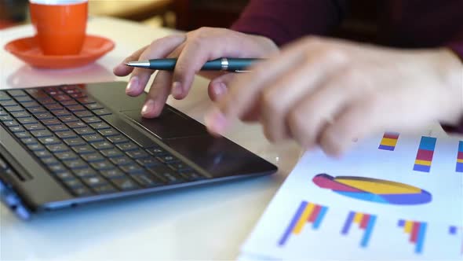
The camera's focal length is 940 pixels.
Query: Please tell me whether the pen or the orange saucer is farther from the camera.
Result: The orange saucer is the farther one.
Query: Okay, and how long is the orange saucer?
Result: It's about 0.123 m long.
